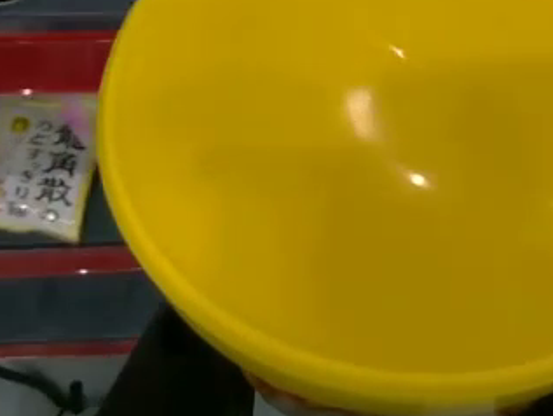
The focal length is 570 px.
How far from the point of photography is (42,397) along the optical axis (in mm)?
1148

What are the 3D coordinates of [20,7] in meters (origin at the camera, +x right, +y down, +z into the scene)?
(-0.148, -0.116, 0.348)

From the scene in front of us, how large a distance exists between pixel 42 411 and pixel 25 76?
954 millimetres

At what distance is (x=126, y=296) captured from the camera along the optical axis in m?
1.13

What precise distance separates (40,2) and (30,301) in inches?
35.61

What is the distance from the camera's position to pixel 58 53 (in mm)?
353

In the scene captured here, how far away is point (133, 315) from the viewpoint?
44.20 inches

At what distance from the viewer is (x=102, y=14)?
347 millimetres

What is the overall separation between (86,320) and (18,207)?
0.44 meters

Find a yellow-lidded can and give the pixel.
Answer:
(414, 152)

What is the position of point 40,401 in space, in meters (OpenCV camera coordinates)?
(-0.450, 0.372, 1.147)

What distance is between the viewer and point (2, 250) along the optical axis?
748mm

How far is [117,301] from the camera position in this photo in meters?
1.13

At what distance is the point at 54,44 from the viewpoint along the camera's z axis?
0.35 metres

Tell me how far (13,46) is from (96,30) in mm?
49
